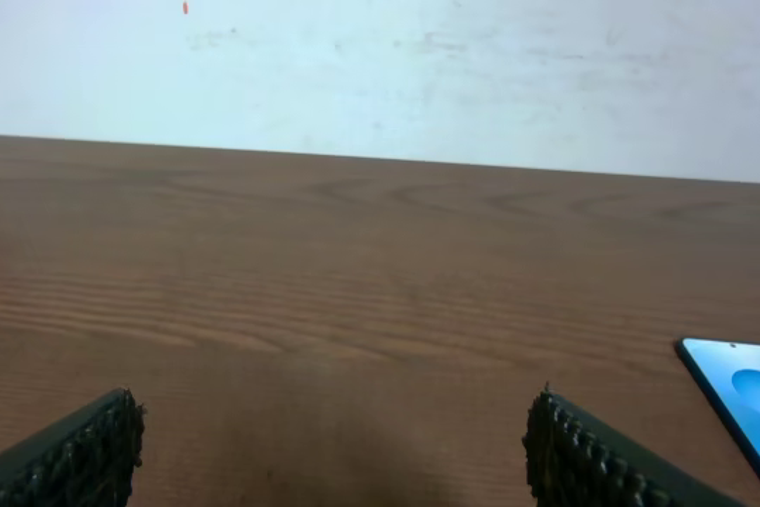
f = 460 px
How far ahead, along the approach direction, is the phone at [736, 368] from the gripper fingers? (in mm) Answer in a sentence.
The phone at [736, 368] lies ahead of the gripper tips, along the gripper axis, by 172 mm.

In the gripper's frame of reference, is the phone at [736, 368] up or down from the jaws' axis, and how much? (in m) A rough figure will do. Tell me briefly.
Move the gripper 0.13 m down.

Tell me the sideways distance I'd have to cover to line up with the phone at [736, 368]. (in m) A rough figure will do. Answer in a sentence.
Measured sideways from the fingers, the position of the phone at [736, 368] is 0.27 m to the right.

